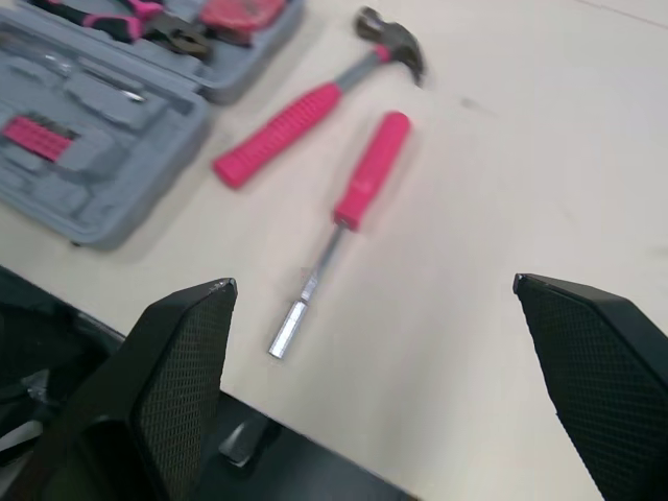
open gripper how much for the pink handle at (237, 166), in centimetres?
1.9 cm
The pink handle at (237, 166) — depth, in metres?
0.252 m
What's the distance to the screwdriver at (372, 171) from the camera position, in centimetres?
24.8 cm
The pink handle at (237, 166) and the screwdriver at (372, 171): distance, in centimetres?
8.3 cm
